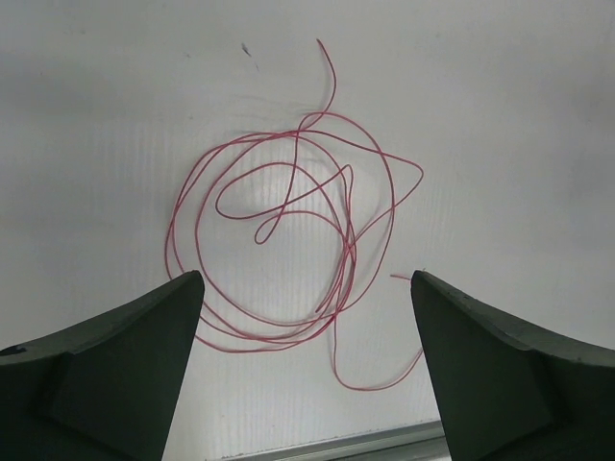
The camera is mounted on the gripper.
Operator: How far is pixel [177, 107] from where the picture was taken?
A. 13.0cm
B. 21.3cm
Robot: B
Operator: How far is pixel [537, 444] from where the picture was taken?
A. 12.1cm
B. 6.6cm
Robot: B
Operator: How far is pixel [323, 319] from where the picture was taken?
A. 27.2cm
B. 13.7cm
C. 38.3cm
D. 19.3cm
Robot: A
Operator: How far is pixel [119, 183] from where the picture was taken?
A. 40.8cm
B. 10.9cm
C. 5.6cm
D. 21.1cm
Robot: D
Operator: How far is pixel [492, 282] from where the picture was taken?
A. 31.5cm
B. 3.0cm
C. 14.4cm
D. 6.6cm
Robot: A
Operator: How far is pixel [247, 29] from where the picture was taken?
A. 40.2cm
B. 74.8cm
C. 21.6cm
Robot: C
